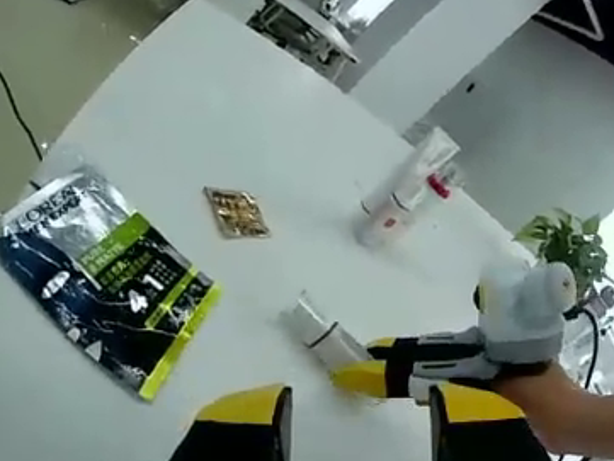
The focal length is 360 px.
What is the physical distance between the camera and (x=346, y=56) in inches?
92.17

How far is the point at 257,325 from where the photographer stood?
0.287 m

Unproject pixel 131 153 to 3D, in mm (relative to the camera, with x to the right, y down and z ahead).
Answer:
(-169, -71, 310)

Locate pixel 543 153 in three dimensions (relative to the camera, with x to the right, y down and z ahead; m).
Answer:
(1.979, -0.652, 2.514)

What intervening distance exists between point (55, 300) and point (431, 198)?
1.525 feet

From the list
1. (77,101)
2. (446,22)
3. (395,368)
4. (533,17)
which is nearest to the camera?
(395,368)

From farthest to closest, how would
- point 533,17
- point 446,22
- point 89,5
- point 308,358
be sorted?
1. point 533,17
2. point 446,22
3. point 89,5
4. point 308,358

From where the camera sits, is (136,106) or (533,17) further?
(533,17)

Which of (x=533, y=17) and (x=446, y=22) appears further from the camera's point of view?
(x=533, y=17)

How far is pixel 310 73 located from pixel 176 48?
54.2 cm

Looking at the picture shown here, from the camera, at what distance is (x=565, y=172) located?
2324mm

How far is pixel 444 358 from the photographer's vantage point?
25.8 cm

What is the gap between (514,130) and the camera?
2801mm

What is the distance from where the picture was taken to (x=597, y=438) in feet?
0.542

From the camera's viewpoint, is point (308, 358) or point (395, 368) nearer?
point (395, 368)

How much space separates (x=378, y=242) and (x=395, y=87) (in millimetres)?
2592

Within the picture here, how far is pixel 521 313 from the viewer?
221mm

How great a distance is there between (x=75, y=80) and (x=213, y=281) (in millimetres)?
1713

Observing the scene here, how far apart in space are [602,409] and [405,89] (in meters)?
2.934

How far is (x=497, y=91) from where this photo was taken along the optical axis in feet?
10.014

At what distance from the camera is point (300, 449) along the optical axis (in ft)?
0.741

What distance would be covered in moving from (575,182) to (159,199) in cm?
296.2

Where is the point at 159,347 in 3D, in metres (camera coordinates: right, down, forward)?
(-0.099, 0.076, 0.215)
